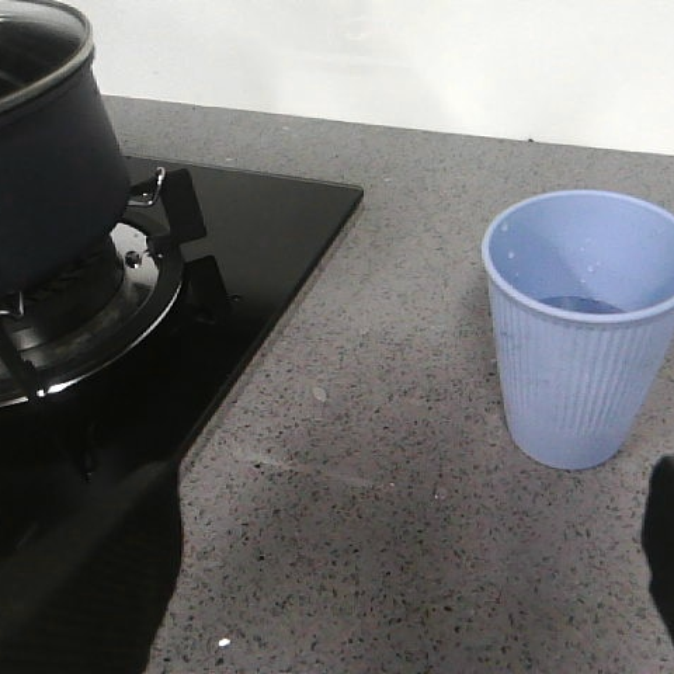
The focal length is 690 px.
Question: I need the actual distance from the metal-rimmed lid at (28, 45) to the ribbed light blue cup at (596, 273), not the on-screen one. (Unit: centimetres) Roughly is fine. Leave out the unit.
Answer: 31

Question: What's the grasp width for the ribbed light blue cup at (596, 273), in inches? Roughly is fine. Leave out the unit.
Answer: 3

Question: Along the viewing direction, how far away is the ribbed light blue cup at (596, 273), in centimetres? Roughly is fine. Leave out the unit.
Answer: 31

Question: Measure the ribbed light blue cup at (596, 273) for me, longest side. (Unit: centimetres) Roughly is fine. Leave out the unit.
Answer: 12

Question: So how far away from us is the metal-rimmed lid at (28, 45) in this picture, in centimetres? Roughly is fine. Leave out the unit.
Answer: 36

